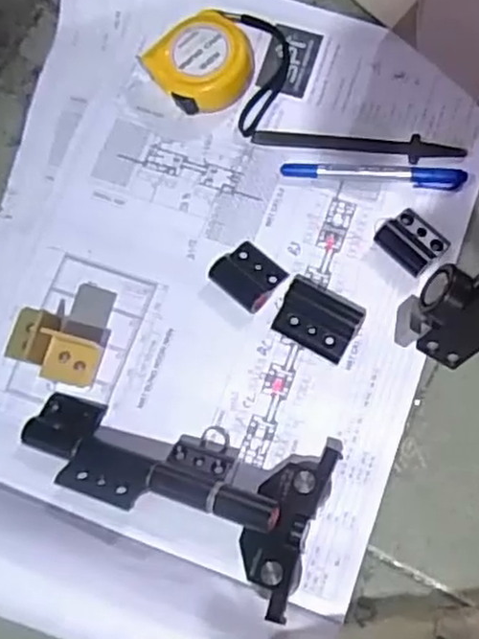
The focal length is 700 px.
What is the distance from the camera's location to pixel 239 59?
503 millimetres

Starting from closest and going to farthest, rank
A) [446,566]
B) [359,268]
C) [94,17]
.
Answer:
[446,566]
[359,268]
[94,17]

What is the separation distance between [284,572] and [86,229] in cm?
26.8

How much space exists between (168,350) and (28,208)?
146mm

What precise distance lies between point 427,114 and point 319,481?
276mm

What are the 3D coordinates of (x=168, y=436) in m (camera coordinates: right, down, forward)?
(-0.046, 0.077, 0.469)

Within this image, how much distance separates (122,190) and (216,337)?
129mm

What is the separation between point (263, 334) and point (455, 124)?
0.21 metres

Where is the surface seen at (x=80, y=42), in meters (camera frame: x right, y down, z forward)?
(-0.118, -0.209, 0.545)

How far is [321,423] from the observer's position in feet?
1.50

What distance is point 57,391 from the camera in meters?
0.48

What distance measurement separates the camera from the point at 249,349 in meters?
0.48

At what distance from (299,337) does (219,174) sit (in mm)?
133

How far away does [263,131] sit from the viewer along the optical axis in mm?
513

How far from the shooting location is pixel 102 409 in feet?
1.55

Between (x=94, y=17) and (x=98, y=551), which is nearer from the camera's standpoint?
(x=98, y=551)

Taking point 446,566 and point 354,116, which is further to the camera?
point 354,116

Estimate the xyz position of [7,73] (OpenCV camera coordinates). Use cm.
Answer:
(-17.1, -18.4, 54.5)

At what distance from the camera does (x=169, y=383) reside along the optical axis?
1.565 ft

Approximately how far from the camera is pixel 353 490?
44.6 centimetres

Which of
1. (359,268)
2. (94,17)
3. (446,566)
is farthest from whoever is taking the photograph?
(94,17)

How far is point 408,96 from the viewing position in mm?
506

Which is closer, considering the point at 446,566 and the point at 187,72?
the point at 446,566
